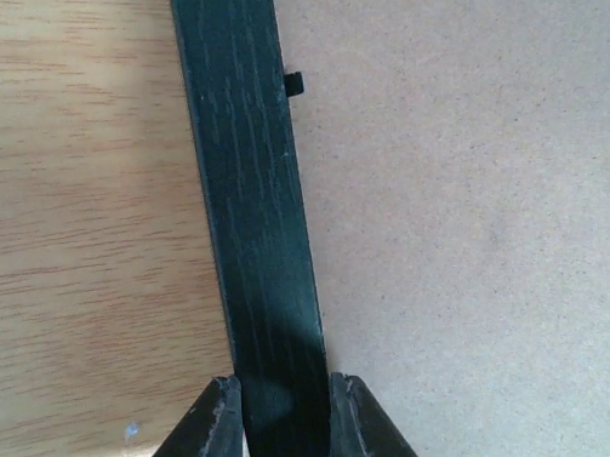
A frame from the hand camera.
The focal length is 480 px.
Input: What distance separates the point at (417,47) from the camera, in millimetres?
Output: About 98 millimetres.
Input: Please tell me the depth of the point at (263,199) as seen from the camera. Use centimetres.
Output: About 8.6 centimetres.
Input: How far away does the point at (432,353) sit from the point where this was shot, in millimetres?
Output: About 102 millimetres.
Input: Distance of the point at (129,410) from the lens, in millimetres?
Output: About 110 millimetres.
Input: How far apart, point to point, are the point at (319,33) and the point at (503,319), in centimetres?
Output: About 7.2 centimetres.
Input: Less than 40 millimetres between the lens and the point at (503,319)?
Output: No.
